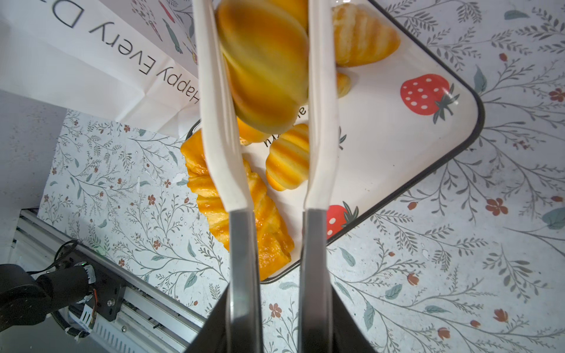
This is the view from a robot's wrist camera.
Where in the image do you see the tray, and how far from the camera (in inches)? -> (428, 146), 9 in
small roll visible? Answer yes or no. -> yes
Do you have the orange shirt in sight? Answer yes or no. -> no
